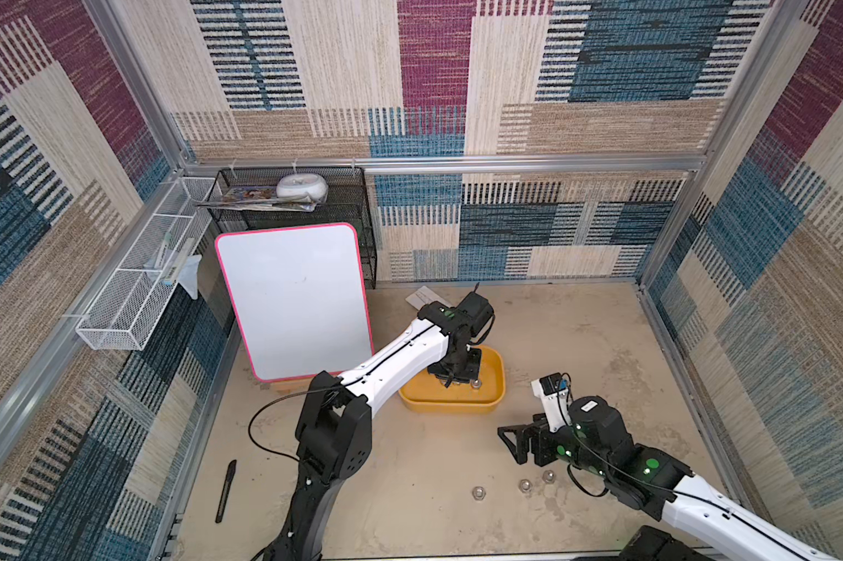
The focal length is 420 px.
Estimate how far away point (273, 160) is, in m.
0.945
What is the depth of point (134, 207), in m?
0.813
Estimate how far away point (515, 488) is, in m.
0.859
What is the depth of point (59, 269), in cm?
64.2
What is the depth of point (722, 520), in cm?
49.8
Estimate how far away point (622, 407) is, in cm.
97.4
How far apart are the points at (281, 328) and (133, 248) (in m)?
0.303
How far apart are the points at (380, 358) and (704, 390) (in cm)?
86.6
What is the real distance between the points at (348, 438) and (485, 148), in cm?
73.1
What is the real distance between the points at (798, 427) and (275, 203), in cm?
105.8
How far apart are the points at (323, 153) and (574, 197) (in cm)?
61.9
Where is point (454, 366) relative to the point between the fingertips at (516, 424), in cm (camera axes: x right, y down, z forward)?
-11.8, -11.4, -2.2
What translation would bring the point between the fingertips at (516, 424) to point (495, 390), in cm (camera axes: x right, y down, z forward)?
-0.7, -3.3, 20.8
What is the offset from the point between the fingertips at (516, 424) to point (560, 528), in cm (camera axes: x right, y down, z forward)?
9.1, 20.8, 2.4
